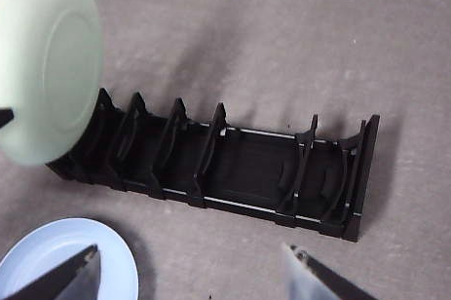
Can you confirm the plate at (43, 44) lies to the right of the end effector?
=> nope
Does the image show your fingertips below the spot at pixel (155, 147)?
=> yep
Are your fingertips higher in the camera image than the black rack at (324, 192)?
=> nope
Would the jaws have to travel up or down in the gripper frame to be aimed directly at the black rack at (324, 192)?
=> down
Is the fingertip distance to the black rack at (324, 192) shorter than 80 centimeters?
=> yep
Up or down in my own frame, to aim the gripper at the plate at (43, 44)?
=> up
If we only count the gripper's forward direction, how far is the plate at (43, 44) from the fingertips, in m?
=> 0.296 meters
